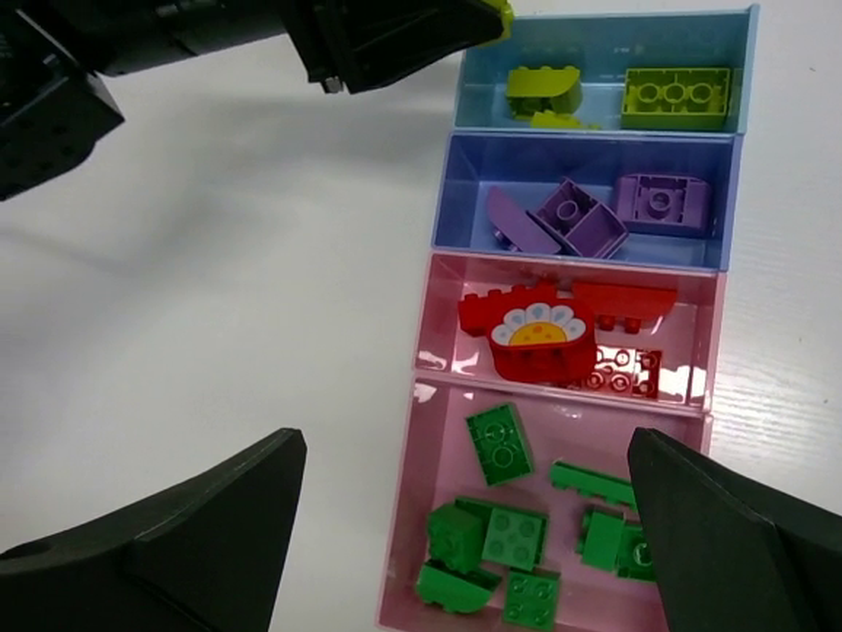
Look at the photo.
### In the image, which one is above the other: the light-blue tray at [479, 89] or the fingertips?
the light-blue tray at [479, 89]

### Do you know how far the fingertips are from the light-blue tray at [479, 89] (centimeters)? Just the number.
30.8

